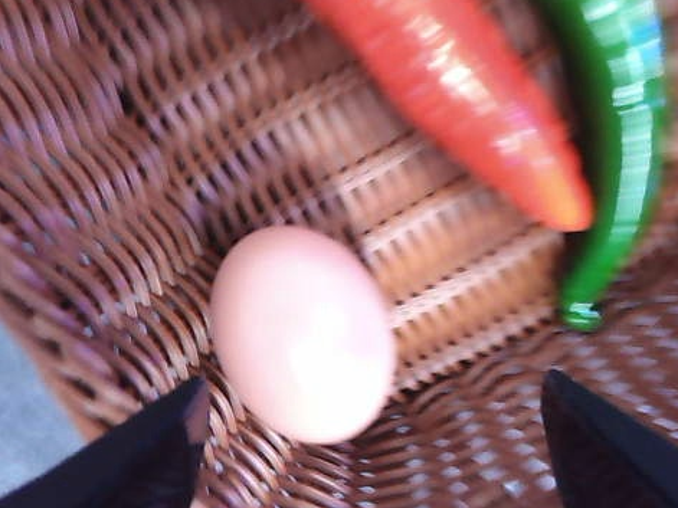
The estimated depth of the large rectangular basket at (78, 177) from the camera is 16.4 centimeters.
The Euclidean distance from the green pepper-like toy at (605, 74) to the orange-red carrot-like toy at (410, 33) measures 5.3 centimeters.
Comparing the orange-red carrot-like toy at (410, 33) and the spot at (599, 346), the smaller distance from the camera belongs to the orange-red carrot-like toy at (410, 33).
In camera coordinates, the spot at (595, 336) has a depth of 19.7 centimeters.
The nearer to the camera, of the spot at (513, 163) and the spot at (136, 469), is the spot at (136, 469).
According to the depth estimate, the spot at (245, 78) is 18.7 centimeters from the camera.
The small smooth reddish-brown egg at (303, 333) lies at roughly 15.9 centimeters from the camera.
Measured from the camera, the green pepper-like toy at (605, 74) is 16.6 centimeters away.
